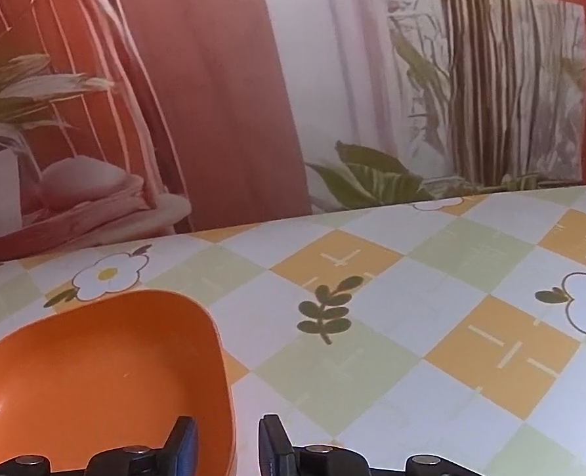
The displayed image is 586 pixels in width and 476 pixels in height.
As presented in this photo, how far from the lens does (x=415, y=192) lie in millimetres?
456

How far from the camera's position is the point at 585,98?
1.316ft

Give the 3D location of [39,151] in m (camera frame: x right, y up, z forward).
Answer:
(-0.234, 0.088, 0.416)

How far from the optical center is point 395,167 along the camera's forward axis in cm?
44.8

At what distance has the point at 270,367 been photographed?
0.225 meters

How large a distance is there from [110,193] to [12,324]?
18.9 cm

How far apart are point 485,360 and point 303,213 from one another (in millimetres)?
287

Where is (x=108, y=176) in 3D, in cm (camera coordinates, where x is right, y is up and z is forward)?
(-17.2, 6.1, 44.2)

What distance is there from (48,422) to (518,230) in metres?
0.284

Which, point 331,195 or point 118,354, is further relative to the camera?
point 331,195

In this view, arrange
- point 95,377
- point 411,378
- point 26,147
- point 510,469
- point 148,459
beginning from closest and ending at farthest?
1. point 148,459
2. point 510,469
3. point 411,378
4. point 95,377
5. point 26,147

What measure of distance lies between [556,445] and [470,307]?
0.086m

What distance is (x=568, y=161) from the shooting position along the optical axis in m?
0.438

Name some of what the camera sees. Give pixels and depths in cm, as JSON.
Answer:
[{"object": "orange plate", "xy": [92, 378], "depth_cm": 22.7}, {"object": "table", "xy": [479, 352], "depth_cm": 21.0}]

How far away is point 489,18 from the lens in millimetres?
374

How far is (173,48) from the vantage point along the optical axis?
0.377 m

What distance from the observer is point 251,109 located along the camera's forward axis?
0.417 m

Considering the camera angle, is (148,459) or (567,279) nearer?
(148,459)
